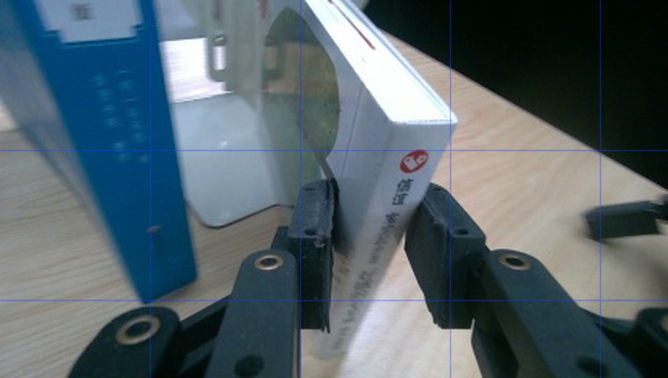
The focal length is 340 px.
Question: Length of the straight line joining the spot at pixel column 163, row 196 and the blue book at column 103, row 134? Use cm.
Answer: Approximately 3.3cm.

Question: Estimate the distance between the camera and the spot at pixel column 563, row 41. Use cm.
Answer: Approximately 61.4cm.

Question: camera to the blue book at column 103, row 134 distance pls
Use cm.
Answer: Approximately 9.7cm.

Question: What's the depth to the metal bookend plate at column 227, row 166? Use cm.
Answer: Approximately 23.2cm.

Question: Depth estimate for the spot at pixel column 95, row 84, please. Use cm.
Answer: Approximately 8.8cm.

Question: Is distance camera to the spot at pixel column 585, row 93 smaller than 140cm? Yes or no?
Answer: Yes.

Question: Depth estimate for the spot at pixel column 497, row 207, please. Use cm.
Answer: Approximately 25.8cm.

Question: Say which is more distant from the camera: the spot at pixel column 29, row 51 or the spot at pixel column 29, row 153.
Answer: The spot at pixel column 29, row 153.

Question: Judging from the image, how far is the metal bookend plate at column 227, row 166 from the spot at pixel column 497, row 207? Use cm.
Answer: Approximately 19.9cm.

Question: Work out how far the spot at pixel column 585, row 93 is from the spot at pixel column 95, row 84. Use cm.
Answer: Approximately 72.3cm.

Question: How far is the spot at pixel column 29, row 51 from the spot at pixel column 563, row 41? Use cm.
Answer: Approximately 75.9cm.

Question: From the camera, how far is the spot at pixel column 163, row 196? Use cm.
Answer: Approximately 12.5cm.

